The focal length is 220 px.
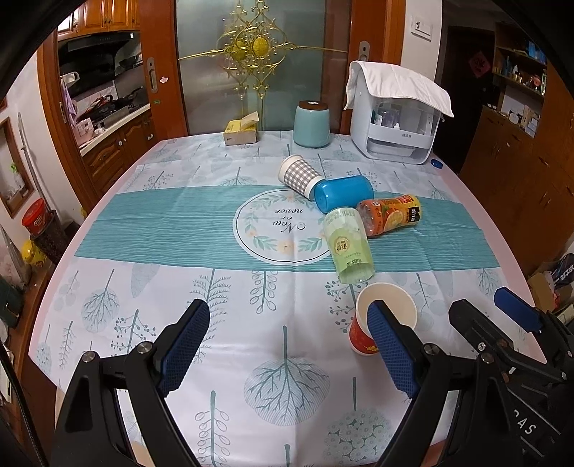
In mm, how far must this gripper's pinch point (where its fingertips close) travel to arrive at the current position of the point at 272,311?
165

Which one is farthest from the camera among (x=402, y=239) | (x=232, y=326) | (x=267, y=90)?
(x=267, y=90)

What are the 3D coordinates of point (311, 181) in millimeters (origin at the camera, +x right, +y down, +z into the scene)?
(49, -119, 409)

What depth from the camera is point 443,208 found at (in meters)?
0.45

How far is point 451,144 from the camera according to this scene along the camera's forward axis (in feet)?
5.69

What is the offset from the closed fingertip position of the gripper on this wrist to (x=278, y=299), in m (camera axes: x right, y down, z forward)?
(-0.009, 0.042, 0.167)

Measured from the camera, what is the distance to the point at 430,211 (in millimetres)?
442

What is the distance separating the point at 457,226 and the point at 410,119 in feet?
1.10

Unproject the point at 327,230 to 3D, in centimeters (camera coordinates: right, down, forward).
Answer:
(6.4, -2.1, 33.2)

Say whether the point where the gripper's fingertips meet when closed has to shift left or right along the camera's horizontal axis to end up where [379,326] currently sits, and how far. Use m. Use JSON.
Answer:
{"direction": "right", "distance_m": 0.046}

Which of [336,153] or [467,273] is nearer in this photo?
[467,273]

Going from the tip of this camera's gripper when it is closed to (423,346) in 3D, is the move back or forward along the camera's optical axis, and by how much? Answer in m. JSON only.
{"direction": "back", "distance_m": 0.060}

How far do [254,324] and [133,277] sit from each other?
227mm

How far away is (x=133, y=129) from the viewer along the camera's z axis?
1303mm

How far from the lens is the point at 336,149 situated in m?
0.63

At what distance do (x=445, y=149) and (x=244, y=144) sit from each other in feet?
8.12

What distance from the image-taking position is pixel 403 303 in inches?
8.37

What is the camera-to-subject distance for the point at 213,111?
0.69 m

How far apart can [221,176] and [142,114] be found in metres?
1.68

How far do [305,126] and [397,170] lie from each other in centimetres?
29.8

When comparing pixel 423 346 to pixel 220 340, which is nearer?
pixel 423 346

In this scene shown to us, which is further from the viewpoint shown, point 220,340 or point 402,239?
point 402,239

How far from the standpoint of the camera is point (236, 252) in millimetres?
352

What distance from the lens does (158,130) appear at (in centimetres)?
71.6

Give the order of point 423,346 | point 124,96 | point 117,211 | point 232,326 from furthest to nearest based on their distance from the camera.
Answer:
1. point 124,96
2. point 117,211
3. point 232,326
4. point 423,346

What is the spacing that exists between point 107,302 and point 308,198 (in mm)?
423

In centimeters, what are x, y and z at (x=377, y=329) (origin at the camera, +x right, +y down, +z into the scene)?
(4.6, 4.3, 9.8)
